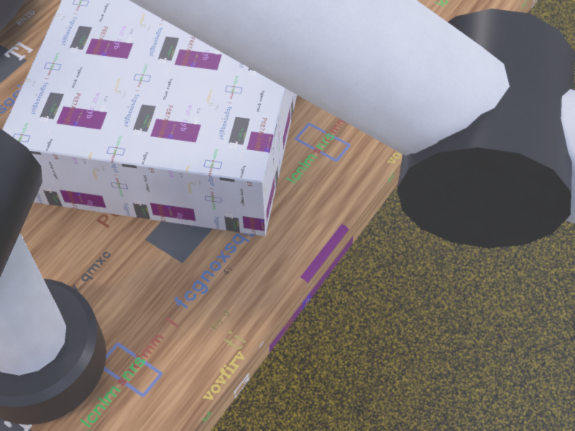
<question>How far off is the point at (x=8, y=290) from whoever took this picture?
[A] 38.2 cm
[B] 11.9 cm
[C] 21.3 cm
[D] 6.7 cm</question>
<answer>[A]</answer>
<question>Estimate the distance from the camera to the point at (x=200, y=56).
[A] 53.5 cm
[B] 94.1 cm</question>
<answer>[A]</answer>
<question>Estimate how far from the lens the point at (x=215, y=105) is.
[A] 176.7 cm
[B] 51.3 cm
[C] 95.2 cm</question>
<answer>[B]</answer>
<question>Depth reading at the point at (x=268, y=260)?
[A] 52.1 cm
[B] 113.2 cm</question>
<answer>[A]</answer>
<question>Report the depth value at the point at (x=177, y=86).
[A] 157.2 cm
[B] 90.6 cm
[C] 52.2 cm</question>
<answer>[C]</answer>
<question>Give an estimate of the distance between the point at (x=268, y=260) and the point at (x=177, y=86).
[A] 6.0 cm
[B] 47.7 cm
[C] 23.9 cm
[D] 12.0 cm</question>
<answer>[D]</answer>
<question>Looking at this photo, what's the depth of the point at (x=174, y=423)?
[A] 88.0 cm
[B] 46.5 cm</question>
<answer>[B]</answer>
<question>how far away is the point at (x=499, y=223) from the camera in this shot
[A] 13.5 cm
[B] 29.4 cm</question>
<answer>[B]</answer>
